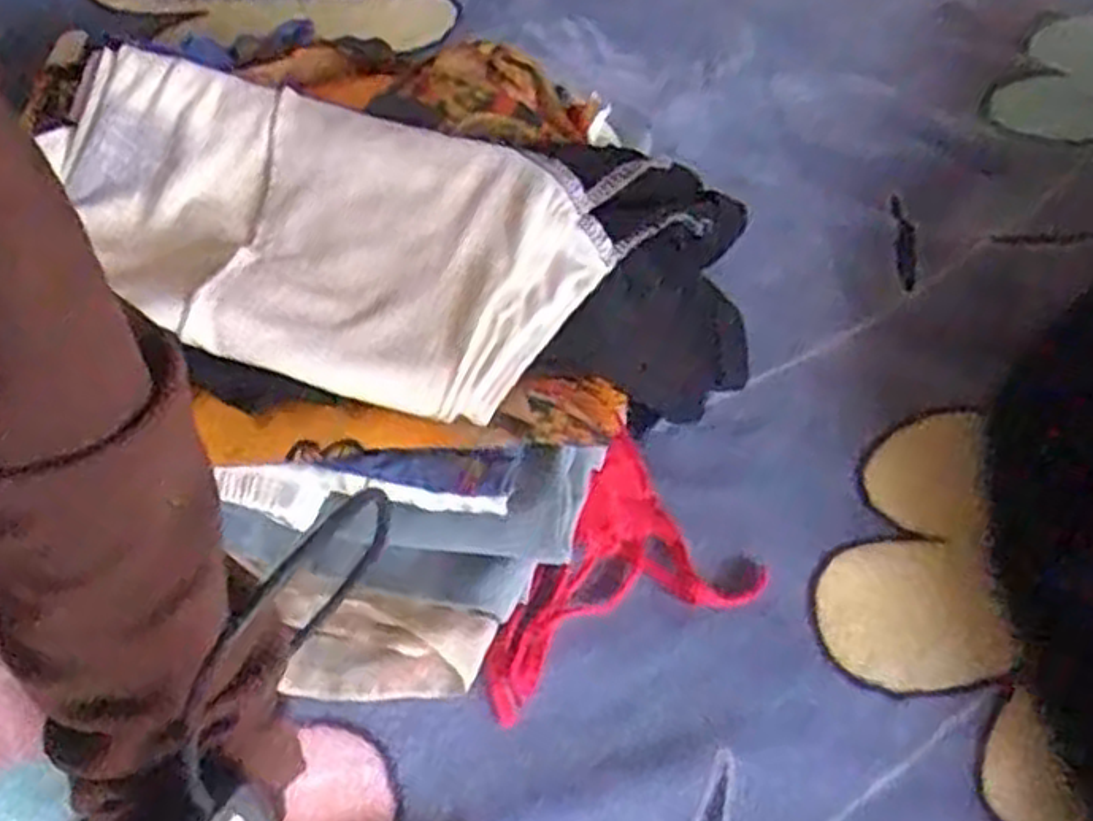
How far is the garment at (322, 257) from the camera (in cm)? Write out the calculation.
Edge pixels: (37, 136), (597, 286)
Real span ≈ 23.9 cm
Span in pixels = sqrt((597 - 37)^2 + (286 - 136)^2) = 580 px
Focal length ≈ 1030 px
Distance from the camera = focal length * real span / span in pixels = 1030 * 23.9 / 580 = 42.4 cm
